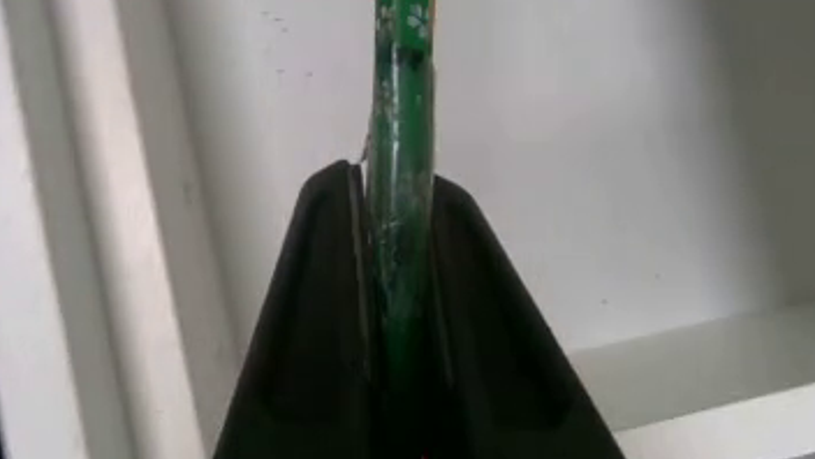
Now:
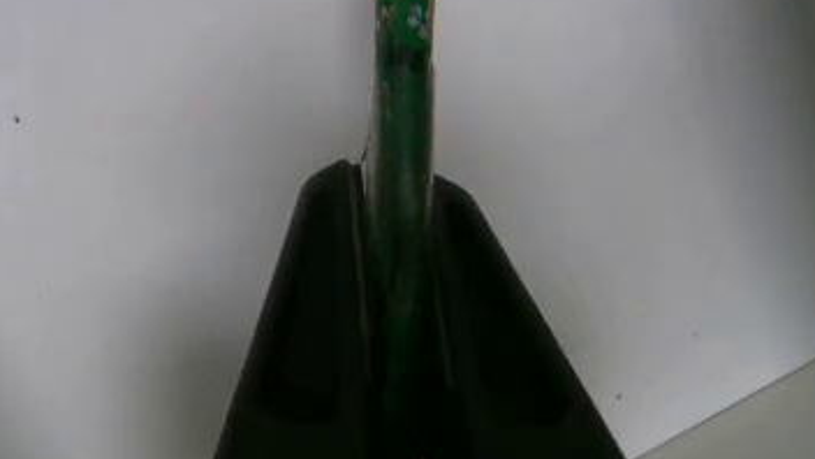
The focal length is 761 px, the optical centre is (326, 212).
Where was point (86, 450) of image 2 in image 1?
hidden
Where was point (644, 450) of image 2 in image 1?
[621, 350]
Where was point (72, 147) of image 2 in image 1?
[332, 100]
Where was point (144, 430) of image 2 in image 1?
hidden
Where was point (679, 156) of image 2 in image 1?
[668, 181]
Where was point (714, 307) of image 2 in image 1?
[681, 277]
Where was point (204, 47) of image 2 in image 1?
hidden
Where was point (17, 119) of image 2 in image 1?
[309, 81]
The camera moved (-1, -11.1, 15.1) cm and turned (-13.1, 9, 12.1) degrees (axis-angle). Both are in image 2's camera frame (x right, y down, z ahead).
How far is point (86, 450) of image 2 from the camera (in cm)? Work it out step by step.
In image 1: hidden, so can't triangulate
Depth by eye ~ 18.8 cm
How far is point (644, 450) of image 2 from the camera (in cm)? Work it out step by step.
In image 1: (621, 350)
Lens distortion: small
Corrected for the turn = (621, 350) rotated by (13.1, -9, -12.1) degrees = (492, 124)
Parallax in y = 124 - 450 = -326 px
Pixels from centre = 124 - 212 = -88 px
Depth = (focal length * move down - pixels from centre * move ahead) / parallax = (761 * (-11.1) - (-88) * 15.1) / (-326) = (-8447.1 - (-1328.8)) / (-326) = -7118.3 / (-326) = 21.8 cm
